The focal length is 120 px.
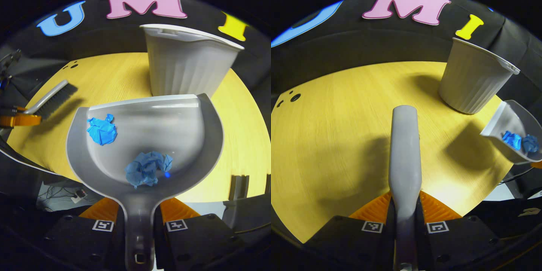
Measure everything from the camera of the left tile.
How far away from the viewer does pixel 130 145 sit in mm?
164

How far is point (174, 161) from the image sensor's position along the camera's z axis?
0.477 feet

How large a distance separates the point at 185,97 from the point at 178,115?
0.033 meters

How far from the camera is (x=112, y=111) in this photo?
0.178 m

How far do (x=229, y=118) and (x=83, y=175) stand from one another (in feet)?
0.928

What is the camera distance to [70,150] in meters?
0.138

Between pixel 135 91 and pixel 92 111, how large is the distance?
0.122m

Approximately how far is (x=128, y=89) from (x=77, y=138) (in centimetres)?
17.7

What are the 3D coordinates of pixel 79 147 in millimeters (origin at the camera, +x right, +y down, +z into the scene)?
(-78, 18, 155)

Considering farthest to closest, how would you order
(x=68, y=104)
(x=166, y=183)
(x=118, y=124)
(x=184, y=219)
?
1. (x=68, y=104)
2. (x=118, y=124)
3. (x=166, y=183)
4. (x=184, y=219)

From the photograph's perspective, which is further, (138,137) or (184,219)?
(138,137)

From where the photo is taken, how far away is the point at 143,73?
0.292 m

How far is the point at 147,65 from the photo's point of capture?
1.028 ft

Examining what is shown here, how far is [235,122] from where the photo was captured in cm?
18.7

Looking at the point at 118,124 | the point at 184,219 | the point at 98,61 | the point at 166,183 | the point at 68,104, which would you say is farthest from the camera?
the point at 98,61

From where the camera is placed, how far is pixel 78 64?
393mm

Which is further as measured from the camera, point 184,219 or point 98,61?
point 98,61

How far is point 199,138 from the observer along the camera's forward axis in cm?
14.6

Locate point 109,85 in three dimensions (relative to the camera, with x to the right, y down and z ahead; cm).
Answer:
(-6.6, -14.4, 27.8)

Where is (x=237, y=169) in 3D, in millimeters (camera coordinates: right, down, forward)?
(179, 66, 149)

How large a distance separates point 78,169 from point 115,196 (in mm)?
57

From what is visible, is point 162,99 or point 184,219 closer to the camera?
point 184,219

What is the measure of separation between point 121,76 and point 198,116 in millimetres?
242
